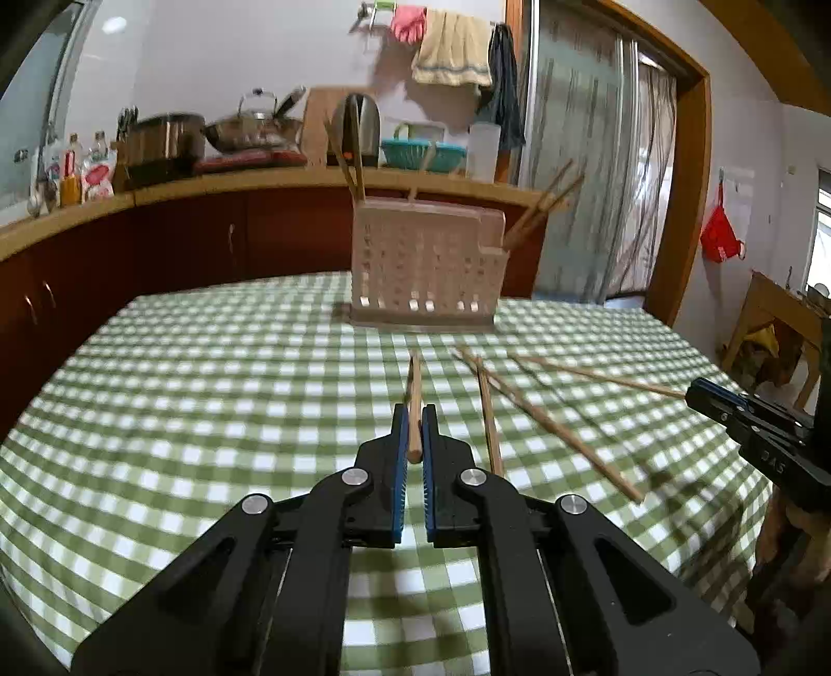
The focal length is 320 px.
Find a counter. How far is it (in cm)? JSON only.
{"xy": [218, 182], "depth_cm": 56.8}
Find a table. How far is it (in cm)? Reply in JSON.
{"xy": [208, 390], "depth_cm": 24.1}
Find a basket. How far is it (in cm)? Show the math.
Location: (426, 260)
Endpoints: (351, 260), (505, 272)
Apparent span = sqrt((505 - 351)^2 + (272 - 260)^2) = 154 px
Physical span: about 18.1 cm
Distance from the camera = focal length * physical span / apparent span = 320 * 18.1 / 154 = 37.6 cm
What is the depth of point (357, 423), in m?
0.24
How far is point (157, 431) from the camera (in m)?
0.18
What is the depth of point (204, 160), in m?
0.64
